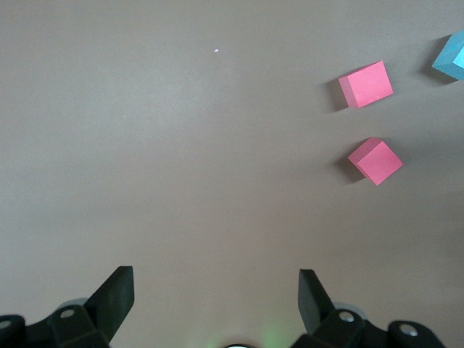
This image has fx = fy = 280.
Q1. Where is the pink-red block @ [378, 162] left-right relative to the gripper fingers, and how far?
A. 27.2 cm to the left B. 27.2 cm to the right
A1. B

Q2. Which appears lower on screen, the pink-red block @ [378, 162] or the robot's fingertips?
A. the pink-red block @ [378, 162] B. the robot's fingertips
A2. B

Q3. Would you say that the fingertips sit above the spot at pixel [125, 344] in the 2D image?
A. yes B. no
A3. A

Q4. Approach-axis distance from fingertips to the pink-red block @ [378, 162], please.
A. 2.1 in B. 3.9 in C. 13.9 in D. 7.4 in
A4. C

